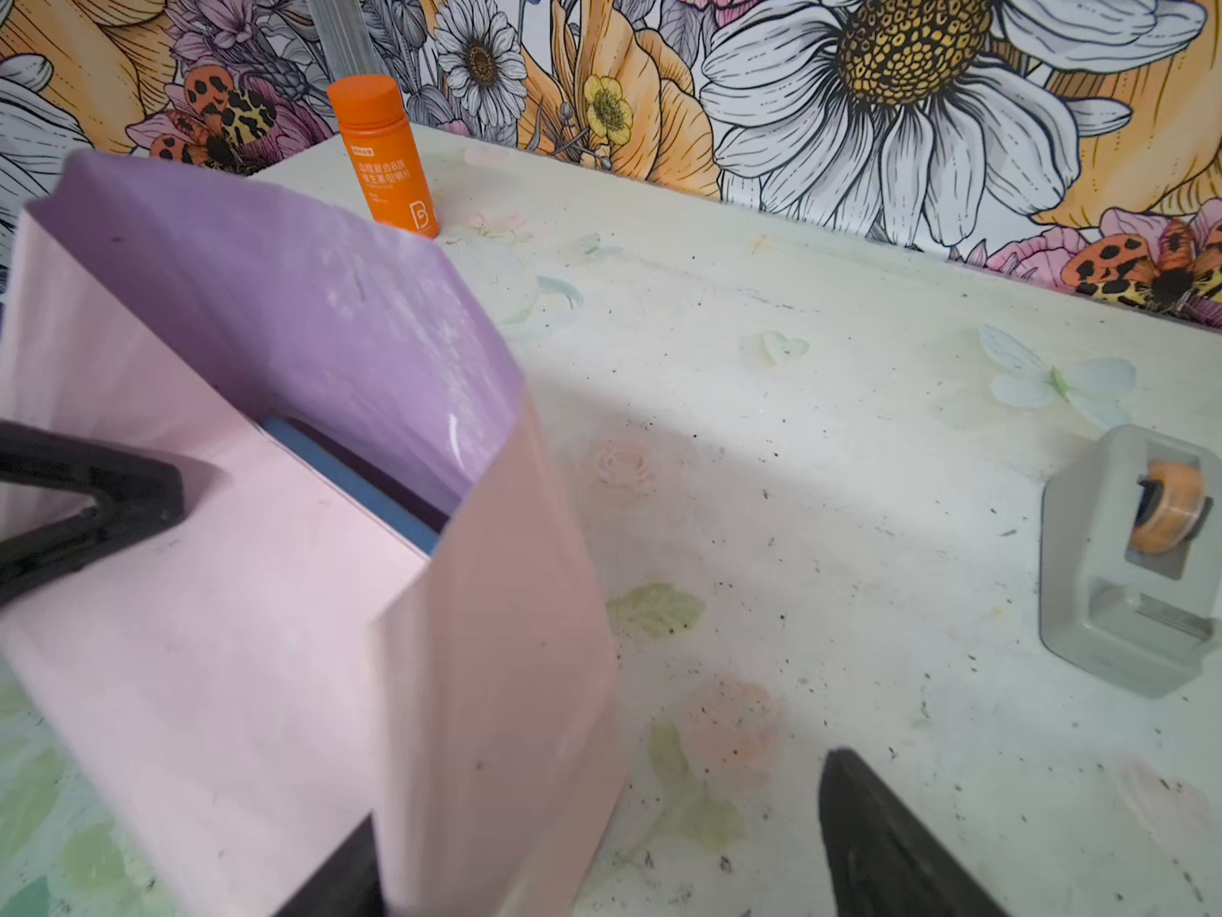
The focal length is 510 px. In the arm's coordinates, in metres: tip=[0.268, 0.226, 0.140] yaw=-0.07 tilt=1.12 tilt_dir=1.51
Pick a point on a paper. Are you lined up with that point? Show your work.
Paper: at (237, 675)
Spot straight below the gripper: (640, 846)
Error right in the image ≈ -0.087 m
Error up in the image ≈ 0.021 m
Image right, in the arm's axes = (cos(yaw), sin(yaw)) = (cos(-0.07), sin(-0.07)) = (0.998, -0.070)
Image up, in the arm's axes = (-sin(yaw), cos(yaw)) = (0.070, 0.998)
Move = error right · image right + error up · image up = -0.087 · (0.998, -0.070) + 0.021 · (0.070, 0.998) = (-0.085, 0.027) m
Goal = tip + move = (0.268, 0.226) + (-0.085, 0.027) = (0.183, 0.253) m
Distance to move = √((-0.085)² + 0.027²) = 0.089 m
Lined up (within 0.02 m)? 0.089 ≥ 0.02, so no
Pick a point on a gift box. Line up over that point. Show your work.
Gift box: at (352, 476)
Spot straight below the gripper: (640, 846)
Error right in the image ≈ -0.078 m
Error up in the image ≈ 0.072 m
Image right, in the arm's axes = (cos(yaw), sin(yaw)) = (cos(-0.07), sin(-0.07)) = (0.998, -0.070)
Image up, in the arm's axes = (-sin(yaw), cos(yaw)) = (0.070, 0.998)
Move = error right · image right + error up · image up = -0.078 · (0.998, -0.070) + 0.072 · (0.070, 0.998) = (-0.073, 0.077) m
Goal = tip + move = (0.268, 0.226) + (-0.073, 0.077) = (0.195, 0.303) m
Distance to move = √((-0.073)² + 0.077²) = 0.106 m
Already lined up (within 0.02 m)? 0.106 ≥ 0.02, so no
